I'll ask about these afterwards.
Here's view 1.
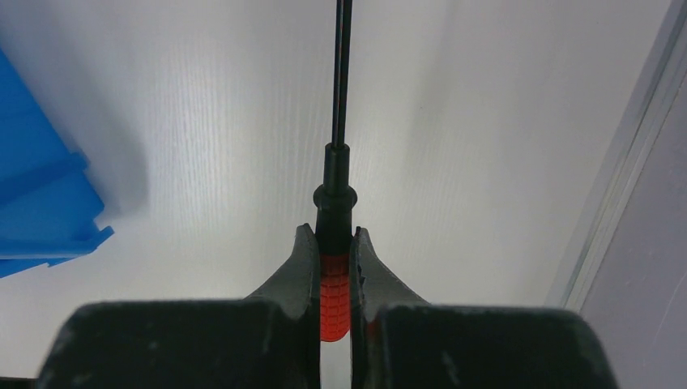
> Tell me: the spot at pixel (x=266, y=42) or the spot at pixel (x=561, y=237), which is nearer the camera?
spot at pixel (x=266, y=42)
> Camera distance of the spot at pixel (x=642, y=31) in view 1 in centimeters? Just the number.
28.2
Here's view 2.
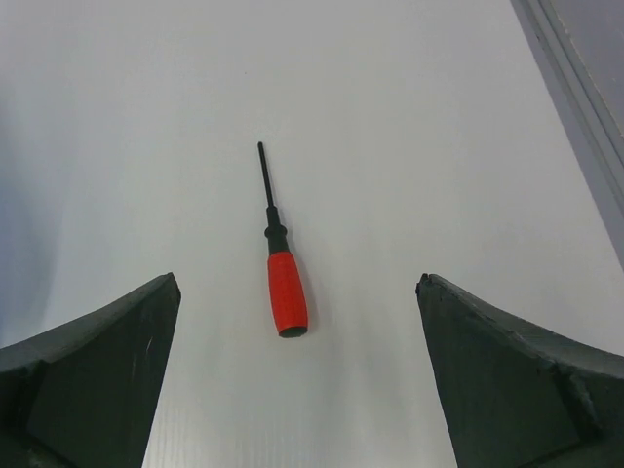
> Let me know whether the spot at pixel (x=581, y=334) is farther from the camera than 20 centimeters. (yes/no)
yes
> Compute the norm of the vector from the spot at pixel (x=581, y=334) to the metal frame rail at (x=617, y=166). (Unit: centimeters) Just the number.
15.0
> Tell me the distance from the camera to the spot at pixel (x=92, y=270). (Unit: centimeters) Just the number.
30.4
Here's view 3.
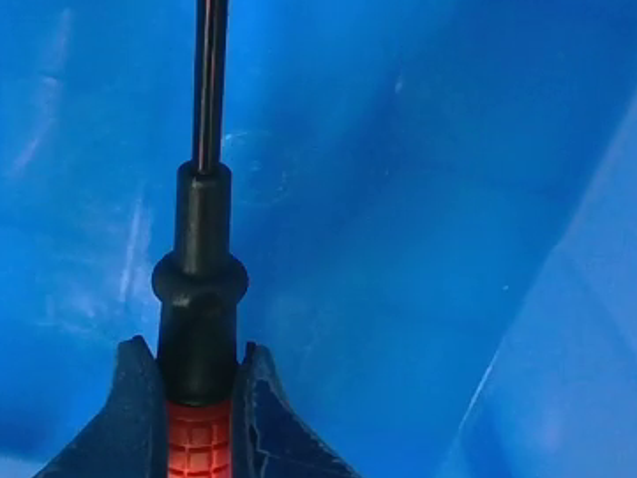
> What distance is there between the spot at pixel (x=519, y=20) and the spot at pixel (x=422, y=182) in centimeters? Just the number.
3.6
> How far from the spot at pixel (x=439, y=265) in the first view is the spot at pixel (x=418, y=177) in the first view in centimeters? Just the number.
10.0
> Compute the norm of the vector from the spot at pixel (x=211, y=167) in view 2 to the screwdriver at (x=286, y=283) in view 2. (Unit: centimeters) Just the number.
12.8
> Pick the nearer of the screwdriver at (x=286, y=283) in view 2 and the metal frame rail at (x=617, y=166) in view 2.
screwdriver
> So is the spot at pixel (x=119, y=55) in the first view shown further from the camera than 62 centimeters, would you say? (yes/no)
no
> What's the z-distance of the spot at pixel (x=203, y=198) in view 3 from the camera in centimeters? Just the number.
11.9
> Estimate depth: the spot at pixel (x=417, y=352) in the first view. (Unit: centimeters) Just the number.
3.2
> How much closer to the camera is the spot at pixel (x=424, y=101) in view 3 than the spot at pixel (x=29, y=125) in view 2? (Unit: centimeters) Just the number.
21.1
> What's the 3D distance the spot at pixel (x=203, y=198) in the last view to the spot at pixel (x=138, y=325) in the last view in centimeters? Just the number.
6.7
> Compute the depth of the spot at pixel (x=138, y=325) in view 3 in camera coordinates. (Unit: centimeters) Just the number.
17.6
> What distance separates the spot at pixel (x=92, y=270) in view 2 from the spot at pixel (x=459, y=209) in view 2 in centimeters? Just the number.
27.6
